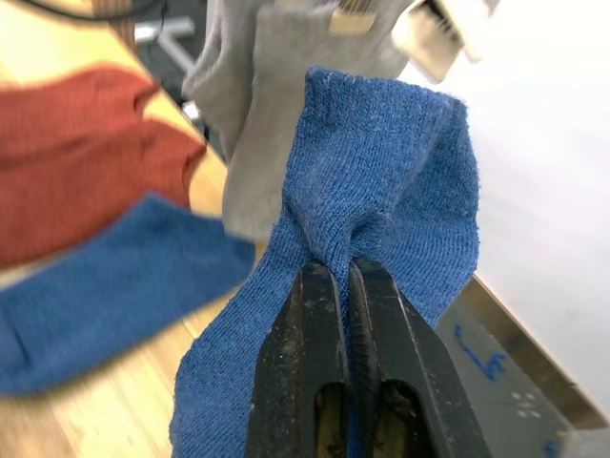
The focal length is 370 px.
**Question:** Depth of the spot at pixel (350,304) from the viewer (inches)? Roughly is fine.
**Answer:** 3in

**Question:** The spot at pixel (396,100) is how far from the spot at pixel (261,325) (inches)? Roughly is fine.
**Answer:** 3in

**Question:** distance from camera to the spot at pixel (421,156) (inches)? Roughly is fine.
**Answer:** 4in

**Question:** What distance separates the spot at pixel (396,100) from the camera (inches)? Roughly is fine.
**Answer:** 4in

